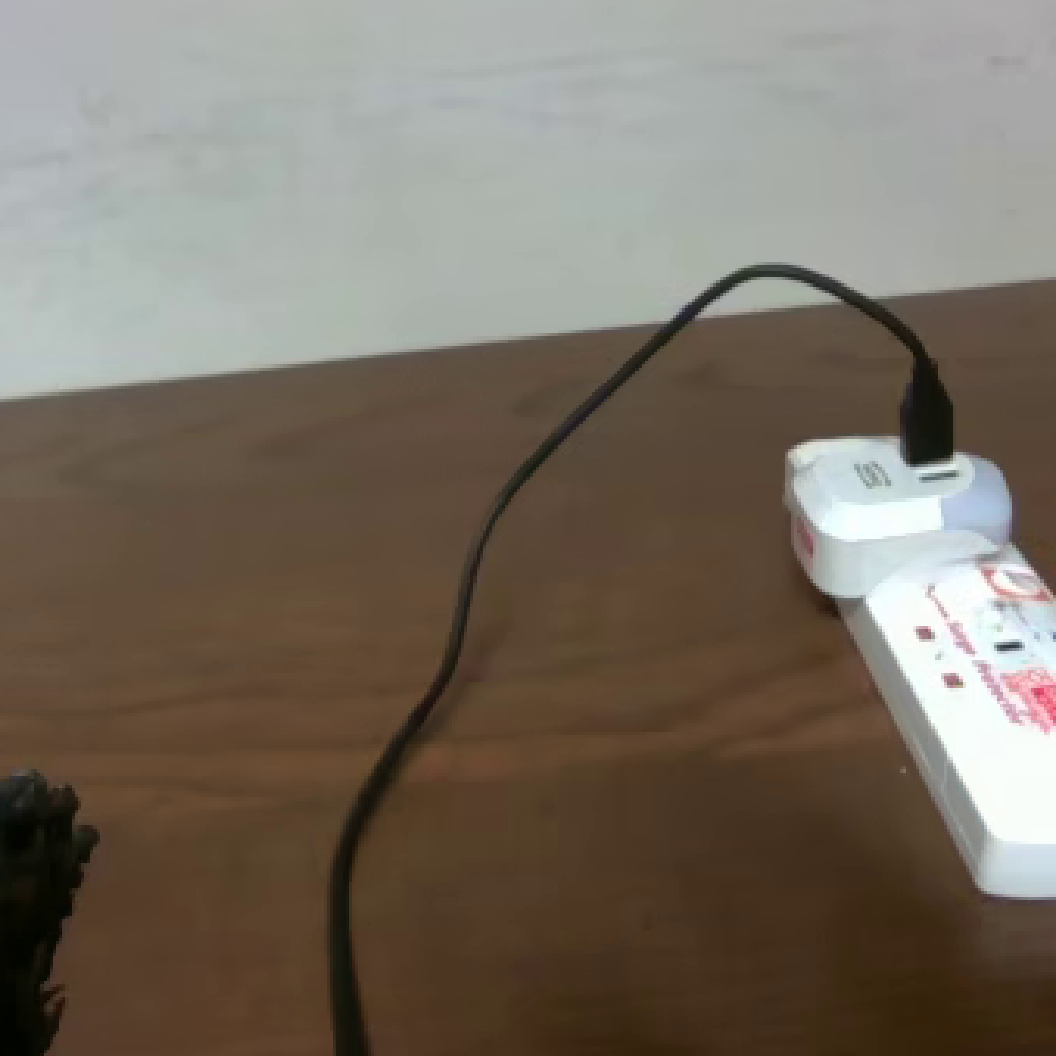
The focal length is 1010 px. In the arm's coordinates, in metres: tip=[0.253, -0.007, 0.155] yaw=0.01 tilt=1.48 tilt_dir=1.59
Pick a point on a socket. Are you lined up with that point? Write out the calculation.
Socket: pixel (979, 668)
Going straight down, the gripper lands: below the image
Offset right in the image ~ 0.113 m
Offset up in the image ~ 0.176 m
Image right, in the arm's axes = (cos(yaw), sin(yaw)) = (cos(0.01), sin(0.01)) = (1.000, 0.010)
Image up, in the arm's axes = (-sin(yaw), cos(yaw)) = (-0.010, 1.000)
Move = offset right * image right + offset up * image up = 0.113 * (1.000, 0.010) + 0.176 * (-0.010, 1.000) = (0.111, 0.177) m
Goal = tip + move = (0.253, -0.007) + (0.111, 0.177) = (0.364, 0.170) m
Distance to move = sqrt(0.111**2 + 0.177**2) = 0.209 m
Lined up (within 0.02 m)? 0.209 >= 0.02, so no
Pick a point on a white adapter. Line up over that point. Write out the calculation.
White adapter: pixel (895, 509)
Going straight down, the gripper lands: below the image
Offset right in the image ~ 0.098 m
Offset up in the image ~ 0.218 m
Image right, in the arm's axes = (cos(yaw), sin(yaw)) = (cos(0.01), sin(0.01)) = (1.000, 0.010)
Image up, in the arm's axes = (-sin(yaw), cos(yaw)) = (-0.010, 1.000)
Move = offset right * image right + offset up * image up = 0.098 * (1.000, 0.010) + 0.218 * (-0.010, 1.000) = (0.096, 0.219) m
Goal = tip + move = (0.253, -0.007) + (0.096, 0.219) = (0.349, 0.212) m
Distance to move = sqrt(0.096**2 + 0.219**2) = 0.239 m
Already lined up (within 0.02 m)? 0.239 >= 0.02, so no
